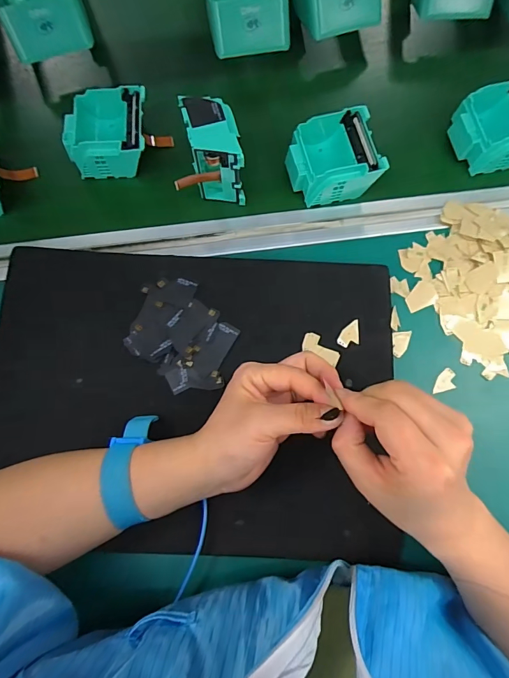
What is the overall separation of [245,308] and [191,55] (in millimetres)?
293

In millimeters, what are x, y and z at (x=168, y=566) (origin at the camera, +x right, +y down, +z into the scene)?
(-69, 184, 314)

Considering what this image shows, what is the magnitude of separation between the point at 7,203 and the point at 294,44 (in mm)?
350

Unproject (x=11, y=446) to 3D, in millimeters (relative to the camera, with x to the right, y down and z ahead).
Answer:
(-208, 92, 333)

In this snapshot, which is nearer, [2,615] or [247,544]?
[2,615]

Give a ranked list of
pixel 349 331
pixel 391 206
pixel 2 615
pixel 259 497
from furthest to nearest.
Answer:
pixel 391 206 → pixel 349 331 → pixel 259 497 → pixel 2 615

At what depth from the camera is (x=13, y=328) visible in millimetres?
340

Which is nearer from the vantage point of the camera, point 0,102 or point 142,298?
point 142,298

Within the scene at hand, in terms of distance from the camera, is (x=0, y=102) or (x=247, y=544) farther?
(x=0, y=102)

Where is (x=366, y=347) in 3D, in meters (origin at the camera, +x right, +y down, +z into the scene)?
(0.097, 0.007, 0.339)

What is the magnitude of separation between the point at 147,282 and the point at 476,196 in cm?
32.7

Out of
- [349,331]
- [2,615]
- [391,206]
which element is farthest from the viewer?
[391,206]

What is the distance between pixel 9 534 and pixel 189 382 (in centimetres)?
15.7

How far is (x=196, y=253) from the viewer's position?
1.173 feet

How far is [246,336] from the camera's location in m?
0.341

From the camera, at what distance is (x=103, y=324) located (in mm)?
347

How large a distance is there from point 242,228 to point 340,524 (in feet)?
0.900

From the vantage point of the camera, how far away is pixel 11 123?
412 millimetres

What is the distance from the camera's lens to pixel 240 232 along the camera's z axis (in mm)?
375

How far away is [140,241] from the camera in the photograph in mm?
371

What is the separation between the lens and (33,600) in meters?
0.233

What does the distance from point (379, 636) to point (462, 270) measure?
29.7 centimetres

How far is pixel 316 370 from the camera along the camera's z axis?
0.281m
